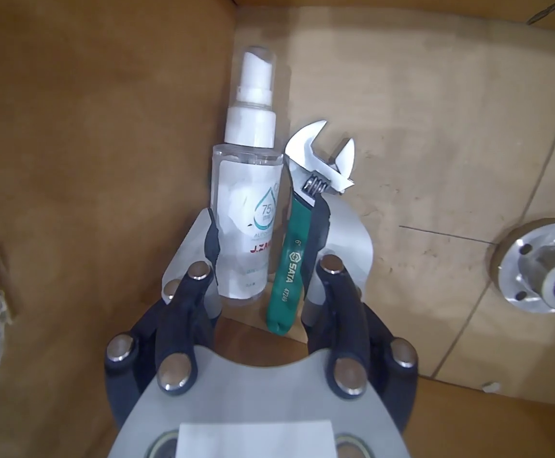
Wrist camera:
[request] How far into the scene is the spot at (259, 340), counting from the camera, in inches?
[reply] 7.1 inches.
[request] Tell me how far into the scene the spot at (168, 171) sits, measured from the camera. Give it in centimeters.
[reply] 10.3 centimeters.
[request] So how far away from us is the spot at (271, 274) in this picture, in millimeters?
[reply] 173 millimeters.
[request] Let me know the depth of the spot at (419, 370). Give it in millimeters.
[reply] 167 millimeters.
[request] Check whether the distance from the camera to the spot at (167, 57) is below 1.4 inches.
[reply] No.
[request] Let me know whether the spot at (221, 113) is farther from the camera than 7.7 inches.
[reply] No.
